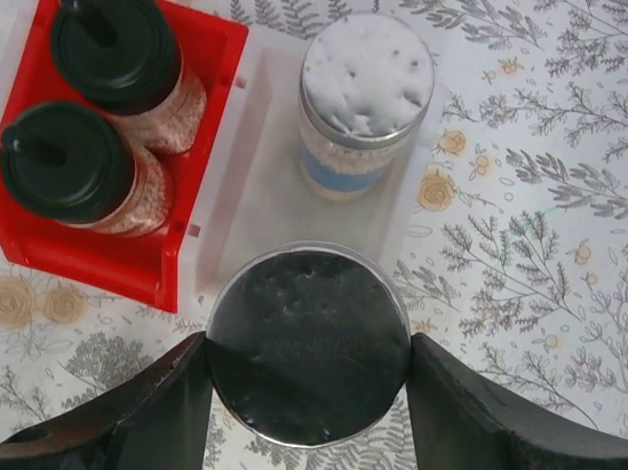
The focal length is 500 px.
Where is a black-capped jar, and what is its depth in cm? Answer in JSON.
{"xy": [87, 180], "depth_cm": 24.9}
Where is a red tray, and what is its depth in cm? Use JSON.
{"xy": [130, 265], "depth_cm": 32.3}
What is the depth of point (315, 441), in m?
0.137
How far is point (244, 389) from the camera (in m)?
0.136
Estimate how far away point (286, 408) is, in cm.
13.6
